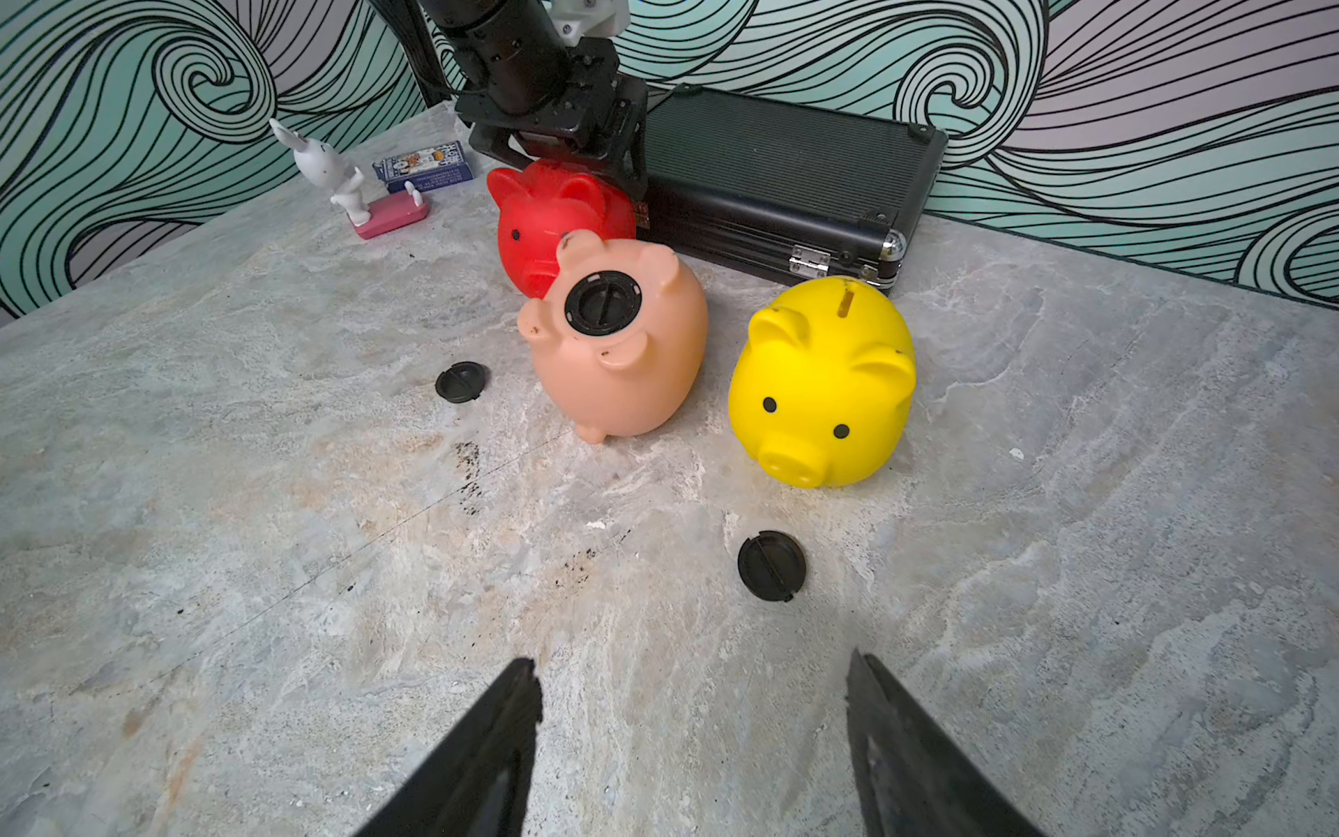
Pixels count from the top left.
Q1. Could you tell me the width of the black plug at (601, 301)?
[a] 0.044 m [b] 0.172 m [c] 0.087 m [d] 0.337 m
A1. [a] 0.044 m

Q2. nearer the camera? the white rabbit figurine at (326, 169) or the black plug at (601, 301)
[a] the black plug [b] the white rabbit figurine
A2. [a] the black plug

